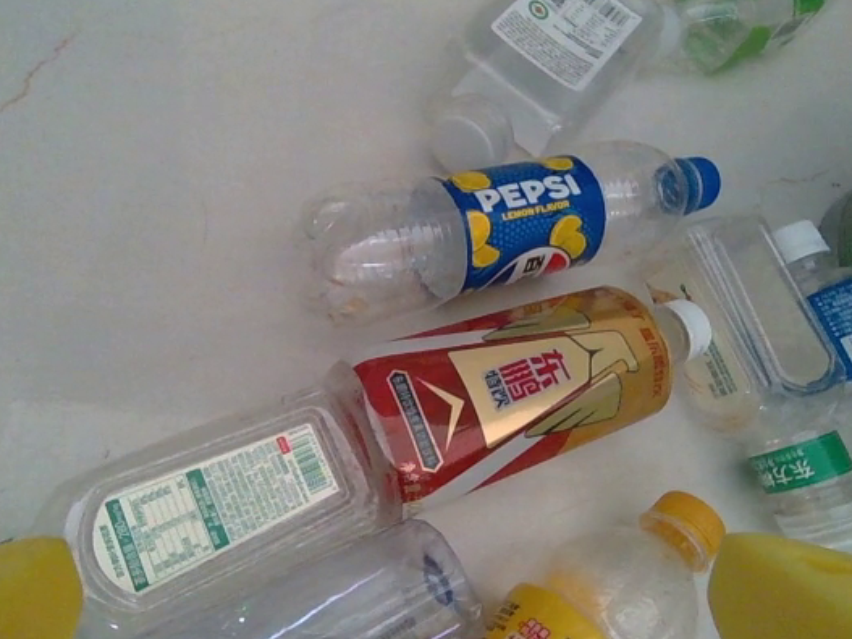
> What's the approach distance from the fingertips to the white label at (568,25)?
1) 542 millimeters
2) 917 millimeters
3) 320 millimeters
3
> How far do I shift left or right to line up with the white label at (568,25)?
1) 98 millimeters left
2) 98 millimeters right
2
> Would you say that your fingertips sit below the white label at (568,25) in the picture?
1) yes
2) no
1
